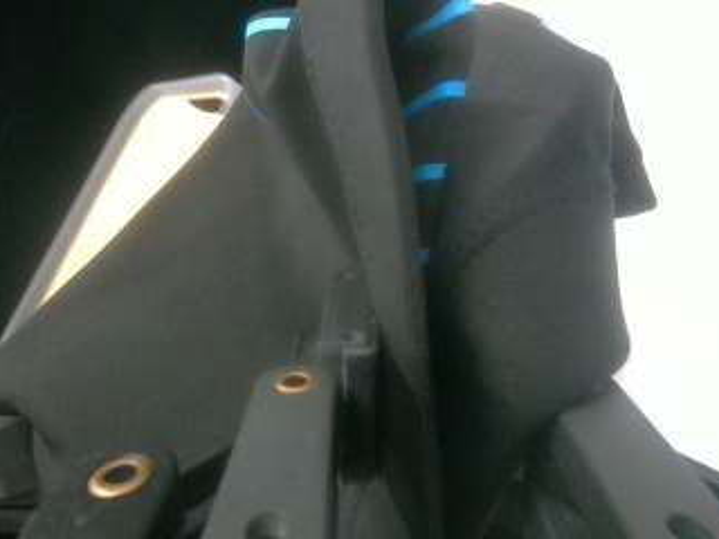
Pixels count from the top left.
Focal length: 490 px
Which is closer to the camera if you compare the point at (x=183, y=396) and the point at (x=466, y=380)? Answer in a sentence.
It looks like the point at (x=466, y=380) is nearer.

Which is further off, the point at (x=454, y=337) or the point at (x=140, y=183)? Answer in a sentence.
The point at (x=140, y=183), it's more distant.

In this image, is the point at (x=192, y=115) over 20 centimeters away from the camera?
yes

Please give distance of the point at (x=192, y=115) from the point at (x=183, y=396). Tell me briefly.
~33.3 centimeters

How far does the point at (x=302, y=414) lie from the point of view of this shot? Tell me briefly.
Roughly 6.1 centimeters from the viewpoint.

